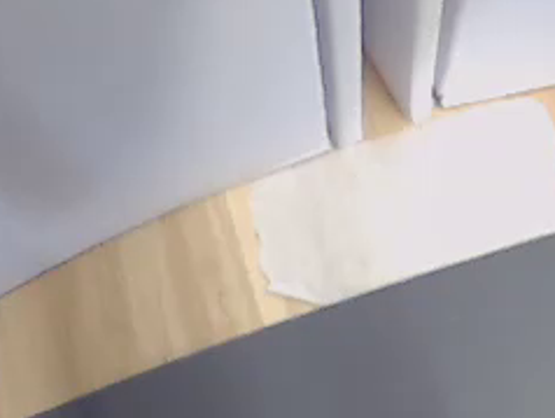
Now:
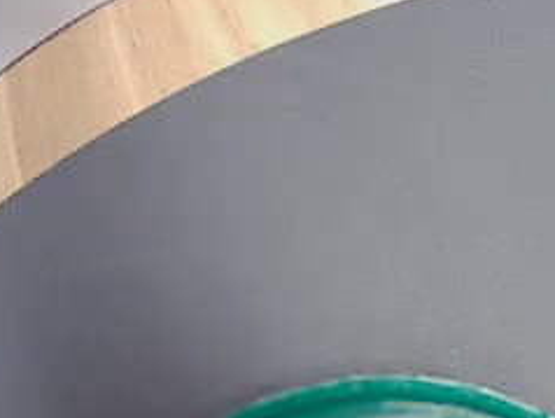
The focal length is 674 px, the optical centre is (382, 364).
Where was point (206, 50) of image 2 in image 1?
out of view
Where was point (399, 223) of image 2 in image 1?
out of view
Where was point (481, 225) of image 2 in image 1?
out of view
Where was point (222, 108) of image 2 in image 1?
out of view
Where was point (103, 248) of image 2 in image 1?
out of view
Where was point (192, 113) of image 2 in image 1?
out of view
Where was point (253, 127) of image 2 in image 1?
out of view
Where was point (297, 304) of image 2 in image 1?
out of view
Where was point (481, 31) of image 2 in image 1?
out of view
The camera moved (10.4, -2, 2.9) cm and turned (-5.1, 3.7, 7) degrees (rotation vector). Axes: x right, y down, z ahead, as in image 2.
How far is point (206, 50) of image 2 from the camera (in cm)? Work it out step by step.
In image 1: out of view, so can't triangulate
Depth ≈ 9.3 cm
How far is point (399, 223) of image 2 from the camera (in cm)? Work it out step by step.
In image 1: out of view, so can't triangulate
Depth ≈ 9.1 cm
